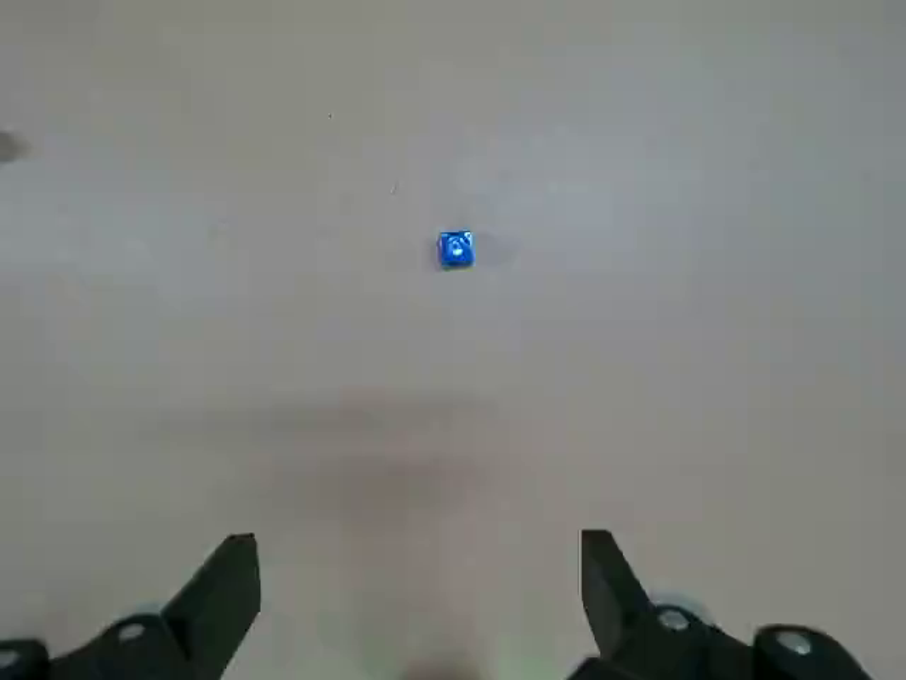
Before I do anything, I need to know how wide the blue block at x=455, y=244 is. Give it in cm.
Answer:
It measures about 4 cm.
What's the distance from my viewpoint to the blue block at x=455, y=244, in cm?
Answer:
Looks like 56 cm.
